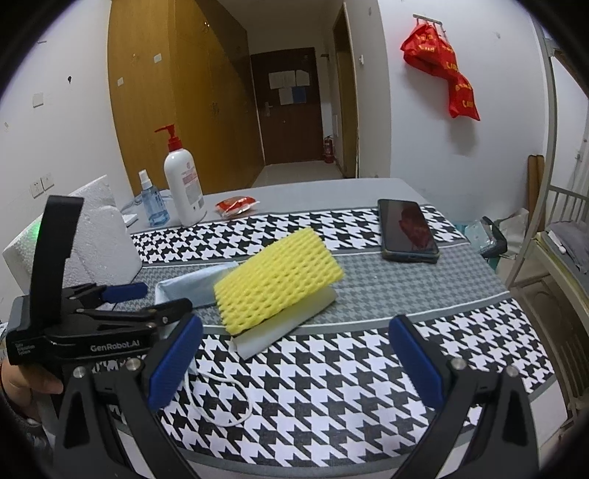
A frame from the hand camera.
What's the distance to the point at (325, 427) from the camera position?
approximately 0.122m

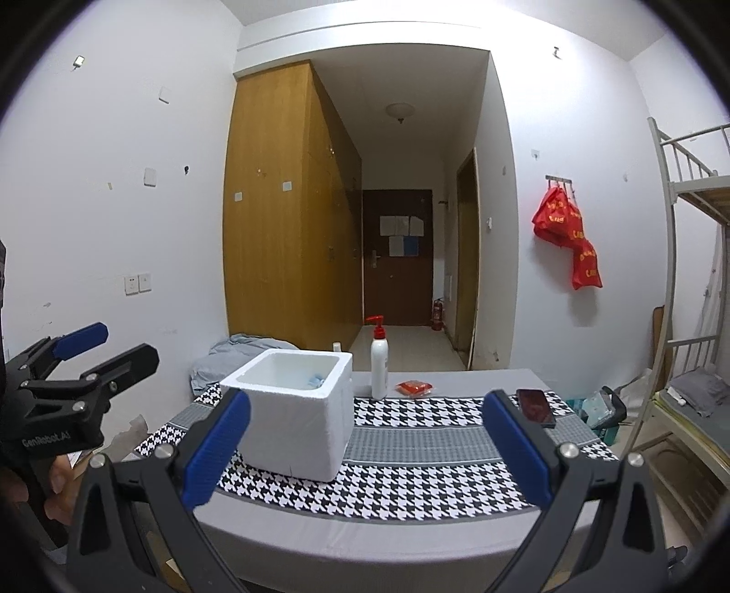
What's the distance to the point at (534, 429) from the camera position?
approximately 0.077m

